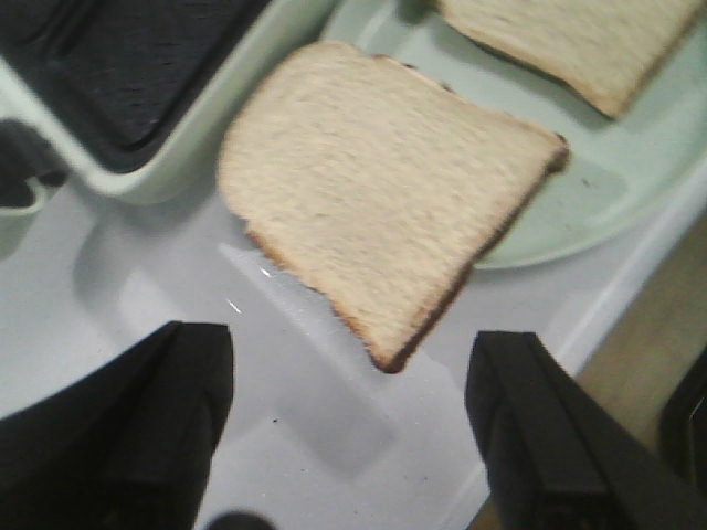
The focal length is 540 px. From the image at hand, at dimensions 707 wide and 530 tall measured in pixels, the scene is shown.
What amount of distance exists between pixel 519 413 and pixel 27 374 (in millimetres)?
345

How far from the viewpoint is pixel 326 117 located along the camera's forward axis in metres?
0.259

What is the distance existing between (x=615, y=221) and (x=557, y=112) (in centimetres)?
5.9

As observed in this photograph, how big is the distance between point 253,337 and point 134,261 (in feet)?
0.322

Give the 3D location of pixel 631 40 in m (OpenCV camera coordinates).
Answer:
(0.116, -0.085, 0.230)

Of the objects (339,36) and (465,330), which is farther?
(339,36)

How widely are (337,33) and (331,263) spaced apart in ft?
0.429

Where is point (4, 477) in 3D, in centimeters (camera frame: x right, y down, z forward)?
(-4.0, 2.7, 6.2)

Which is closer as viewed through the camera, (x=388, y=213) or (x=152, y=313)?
(x=388, y=213)

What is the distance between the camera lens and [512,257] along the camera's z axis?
22.8 centimetres

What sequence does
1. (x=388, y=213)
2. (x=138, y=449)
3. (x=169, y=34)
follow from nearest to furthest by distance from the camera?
(x=138, y=449) < (x=388, y=213) < (x=169, y=34)

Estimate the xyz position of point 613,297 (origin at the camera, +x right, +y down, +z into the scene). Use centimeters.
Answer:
(10.4, 2.2, 22.1)

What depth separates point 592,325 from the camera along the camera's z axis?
222 mm

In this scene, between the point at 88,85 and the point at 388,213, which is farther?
the point at 88,85

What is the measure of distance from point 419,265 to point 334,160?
0.227 feet

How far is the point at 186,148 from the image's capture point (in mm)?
265

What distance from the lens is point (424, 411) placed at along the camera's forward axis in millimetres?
240

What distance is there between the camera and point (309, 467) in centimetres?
25.3

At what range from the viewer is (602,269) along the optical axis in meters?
0.224

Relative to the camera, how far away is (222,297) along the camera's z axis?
296 millimetres

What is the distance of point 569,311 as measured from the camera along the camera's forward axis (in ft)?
0.741

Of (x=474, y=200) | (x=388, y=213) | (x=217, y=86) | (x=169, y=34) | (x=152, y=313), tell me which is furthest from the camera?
(x=152, y=313)

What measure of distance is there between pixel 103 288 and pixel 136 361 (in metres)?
0.264
